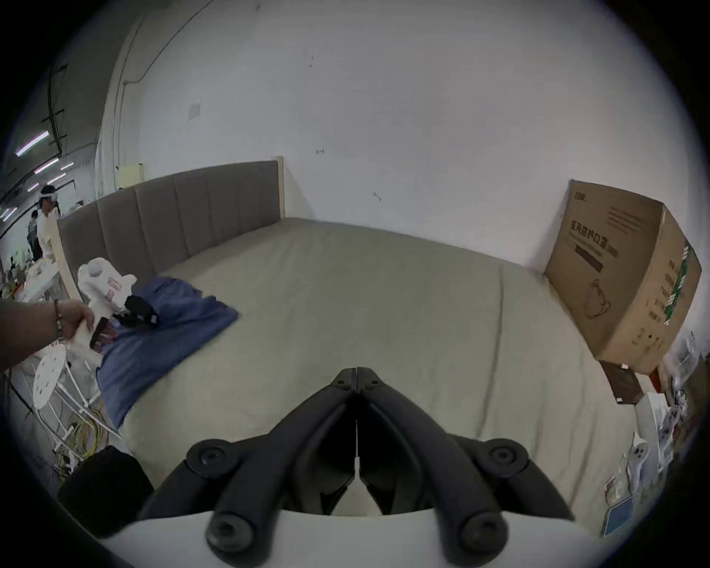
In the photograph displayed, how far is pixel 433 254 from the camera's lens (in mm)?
801

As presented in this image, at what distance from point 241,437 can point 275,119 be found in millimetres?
1427

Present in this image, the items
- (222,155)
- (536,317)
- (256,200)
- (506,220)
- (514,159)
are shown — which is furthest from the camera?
(222,155)

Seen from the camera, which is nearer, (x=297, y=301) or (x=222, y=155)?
(x=297, y=301)

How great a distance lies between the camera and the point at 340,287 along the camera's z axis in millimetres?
556

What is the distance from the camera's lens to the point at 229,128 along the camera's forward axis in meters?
1.060

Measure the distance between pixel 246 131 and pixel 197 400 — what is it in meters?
1.522

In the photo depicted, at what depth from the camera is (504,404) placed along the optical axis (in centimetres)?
26.2

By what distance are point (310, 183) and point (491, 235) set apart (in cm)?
98.4

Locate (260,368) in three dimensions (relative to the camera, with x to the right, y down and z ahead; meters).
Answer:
(-0.161, 0.145, 0.320)

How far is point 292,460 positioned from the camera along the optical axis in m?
0.044

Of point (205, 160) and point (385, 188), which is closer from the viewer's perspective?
point (385, 188)

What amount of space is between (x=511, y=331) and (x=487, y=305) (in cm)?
11.3

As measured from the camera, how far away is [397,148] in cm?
82.1

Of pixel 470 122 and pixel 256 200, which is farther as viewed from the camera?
pixel 256 200

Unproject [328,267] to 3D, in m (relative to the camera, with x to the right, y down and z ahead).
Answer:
(-0.082, -0.051, 0.645)

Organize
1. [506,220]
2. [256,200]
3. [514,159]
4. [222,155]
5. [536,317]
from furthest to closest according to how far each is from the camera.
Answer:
[222,155], [256,200], [506,220], [514,159], [536,317]

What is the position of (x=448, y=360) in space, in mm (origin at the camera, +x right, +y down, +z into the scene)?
(176, 143, 354)

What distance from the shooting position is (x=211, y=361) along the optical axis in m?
0.315

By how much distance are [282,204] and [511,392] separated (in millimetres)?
1343

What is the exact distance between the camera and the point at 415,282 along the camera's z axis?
0.598 m

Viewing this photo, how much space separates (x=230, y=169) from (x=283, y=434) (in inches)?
41.80

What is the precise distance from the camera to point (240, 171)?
2.673 feet
